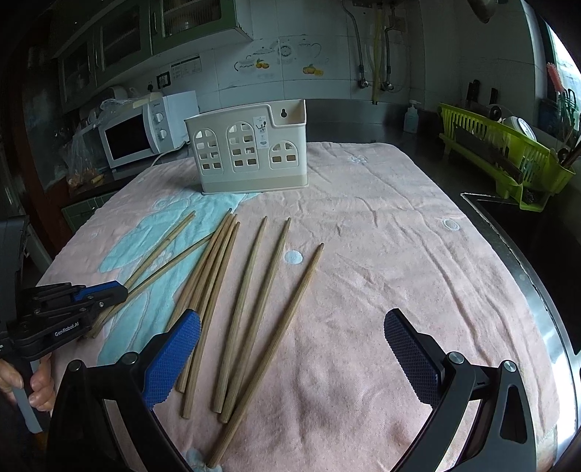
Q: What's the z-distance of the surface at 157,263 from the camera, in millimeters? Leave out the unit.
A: 253
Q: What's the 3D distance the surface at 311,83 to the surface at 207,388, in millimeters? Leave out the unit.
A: 1193
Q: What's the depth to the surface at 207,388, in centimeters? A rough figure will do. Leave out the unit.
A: 13
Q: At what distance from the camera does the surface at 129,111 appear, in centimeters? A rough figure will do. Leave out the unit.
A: 68
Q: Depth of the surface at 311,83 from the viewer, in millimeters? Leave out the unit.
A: 934
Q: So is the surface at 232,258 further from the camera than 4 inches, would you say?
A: Yes
